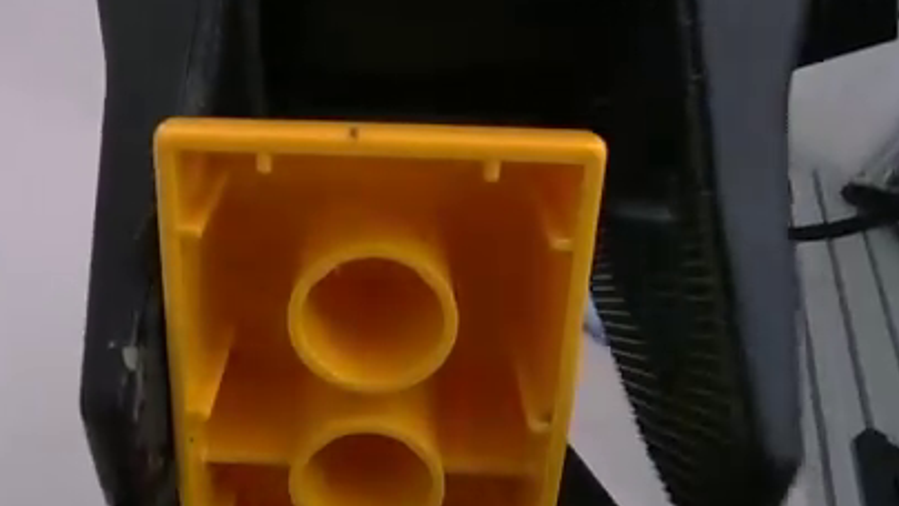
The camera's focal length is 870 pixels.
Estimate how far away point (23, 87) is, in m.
0.537
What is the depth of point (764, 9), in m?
0.082
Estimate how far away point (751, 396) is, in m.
0.065
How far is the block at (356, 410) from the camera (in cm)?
7.0
